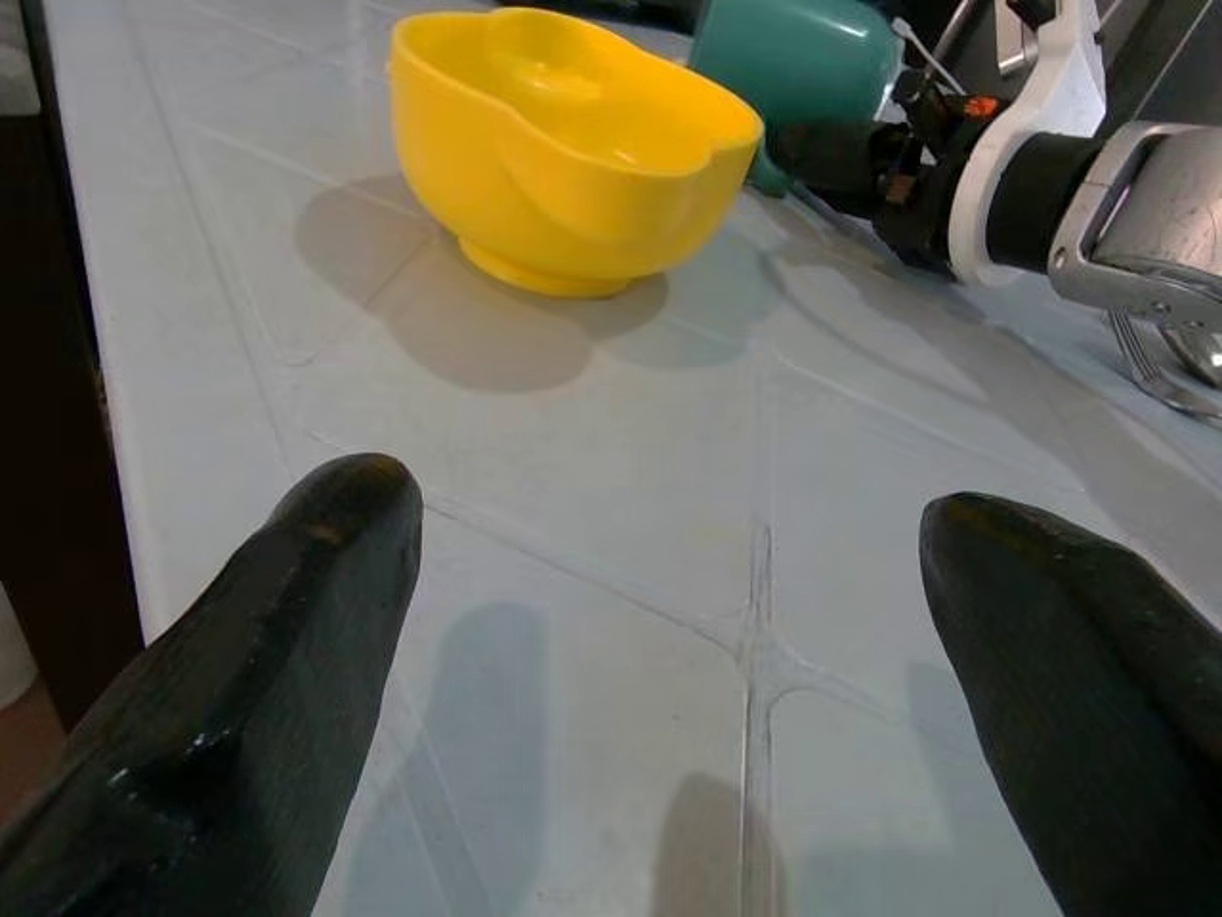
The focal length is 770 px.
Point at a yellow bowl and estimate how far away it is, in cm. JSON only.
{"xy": [579, 161], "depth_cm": 18.1}
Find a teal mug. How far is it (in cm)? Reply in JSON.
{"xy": [799, 58], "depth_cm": 34.1}
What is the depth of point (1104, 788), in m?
0.07
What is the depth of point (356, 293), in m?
0.21
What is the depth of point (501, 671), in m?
0.13
